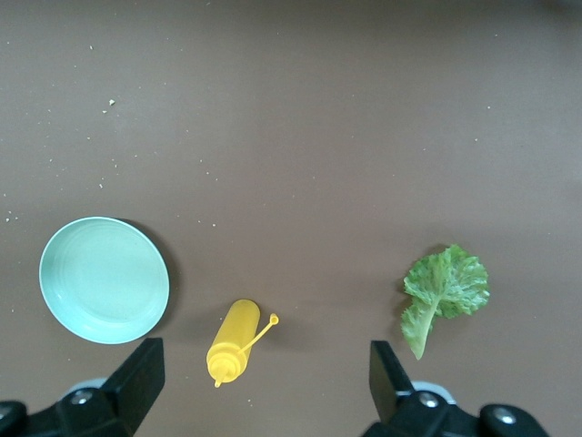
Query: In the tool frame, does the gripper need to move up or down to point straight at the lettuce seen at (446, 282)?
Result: Down.
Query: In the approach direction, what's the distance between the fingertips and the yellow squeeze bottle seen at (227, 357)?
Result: 22.4 cm.
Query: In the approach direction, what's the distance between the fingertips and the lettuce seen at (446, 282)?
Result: 33.7 cm.
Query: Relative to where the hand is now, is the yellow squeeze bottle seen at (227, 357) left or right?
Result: Left.
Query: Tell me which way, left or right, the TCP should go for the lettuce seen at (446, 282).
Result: Right.
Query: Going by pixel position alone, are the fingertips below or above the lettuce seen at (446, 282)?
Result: Below.
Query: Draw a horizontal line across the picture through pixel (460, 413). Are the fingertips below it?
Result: No.
